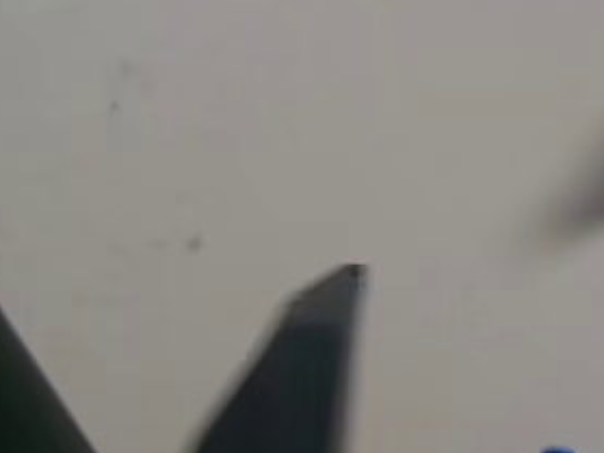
- Of point [557, 356] and point [57, 66], which sits deeper in the scene? Tell me briefly.
- Of the pair point [557, 356] and point [57, 66], the one farther out is point [57, 66].
- What distance is point [50, 321] from the camera at? Tell me briefly.
- From the viewpoint of this photo, point [50, 321] is 9 inches away.
- Which one is more distant from the lens: point [57, 29] or point [295, 196]? Tell me briefly.
- Comparing point [295, 196] and point [57, 29], the more distant object is point [57, 29].
- Can you tell how far point [579, 315] is from the camera? Tell me briefly.
- Measured from the camera, point [579, 315] is 7 inches away.
